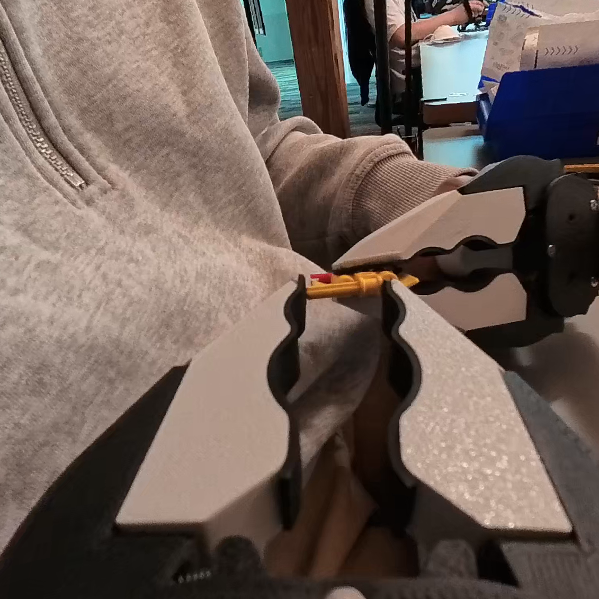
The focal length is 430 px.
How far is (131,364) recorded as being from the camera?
158mm

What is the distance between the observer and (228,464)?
0.07 m

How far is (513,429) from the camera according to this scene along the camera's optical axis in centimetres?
7.3

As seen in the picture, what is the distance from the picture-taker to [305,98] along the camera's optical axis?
185.9 cm

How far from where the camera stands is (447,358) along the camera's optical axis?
0.09 metres

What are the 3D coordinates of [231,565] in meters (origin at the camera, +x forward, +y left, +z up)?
(0.057, 0.009, -0.036)

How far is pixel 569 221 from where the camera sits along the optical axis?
0.665 feet

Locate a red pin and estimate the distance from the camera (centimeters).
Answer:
(319, 278), 16.5 centimeters

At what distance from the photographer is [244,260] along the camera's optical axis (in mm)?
247

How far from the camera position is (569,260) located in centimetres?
20.4
